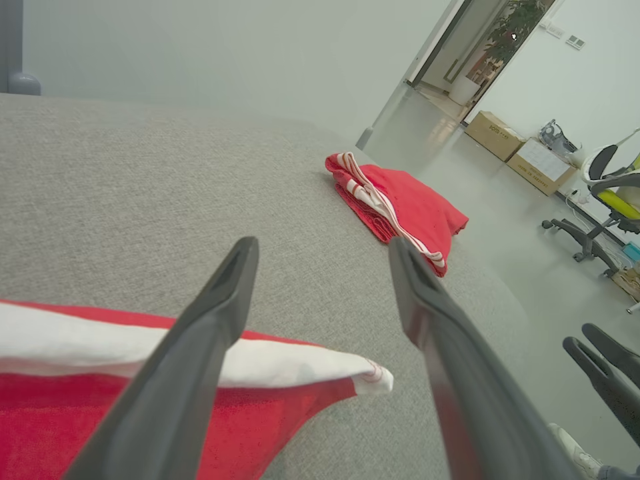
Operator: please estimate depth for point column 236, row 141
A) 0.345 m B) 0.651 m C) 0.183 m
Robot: A
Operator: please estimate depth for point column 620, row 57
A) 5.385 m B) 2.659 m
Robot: B
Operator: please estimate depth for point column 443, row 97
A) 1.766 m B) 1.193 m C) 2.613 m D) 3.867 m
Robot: D
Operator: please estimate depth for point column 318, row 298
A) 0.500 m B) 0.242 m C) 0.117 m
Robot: B
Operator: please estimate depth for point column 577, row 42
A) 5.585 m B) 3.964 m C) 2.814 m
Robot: C
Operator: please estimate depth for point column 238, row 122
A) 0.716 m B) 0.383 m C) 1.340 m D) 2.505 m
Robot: B
